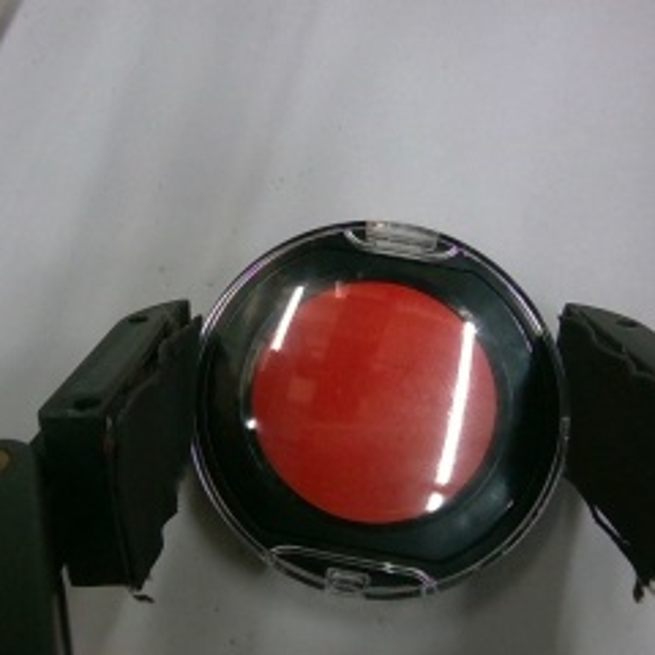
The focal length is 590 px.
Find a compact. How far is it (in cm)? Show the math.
Pixel: (386, 408)
Endpoints: (372, 596), (391, 225)
Size in pixels = √((391 - 372)² + (596 - 225)²) = 371 px
Physical size ≈ 5.3 cm
Depth = focal length × physical size / size in pixels = 590 × 5.3 / 371 = 8.4 cm
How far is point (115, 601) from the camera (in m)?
0.094
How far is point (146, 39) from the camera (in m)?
0.129
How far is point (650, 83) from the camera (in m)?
0.124
